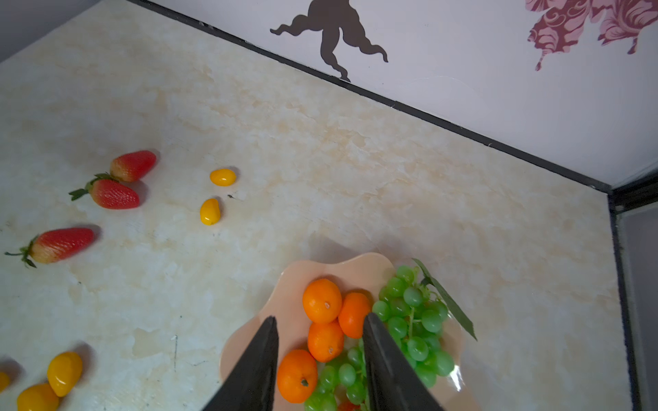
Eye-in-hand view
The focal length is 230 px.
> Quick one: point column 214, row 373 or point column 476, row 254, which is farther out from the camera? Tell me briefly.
Point column 476, row 254 is further away.
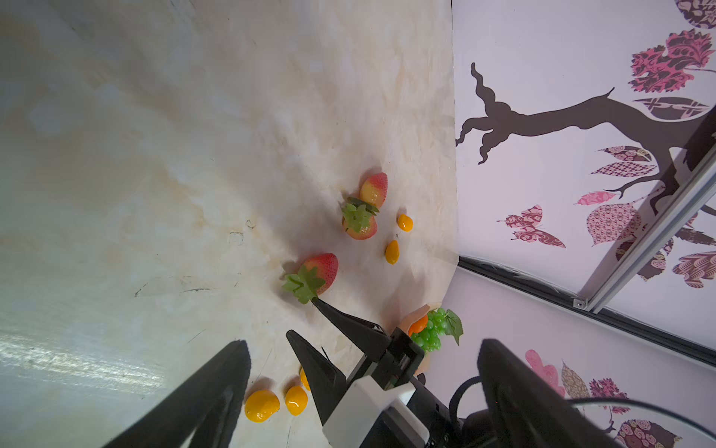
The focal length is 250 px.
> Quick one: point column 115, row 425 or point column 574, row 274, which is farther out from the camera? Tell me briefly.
Point column 574, row 274 is further away.
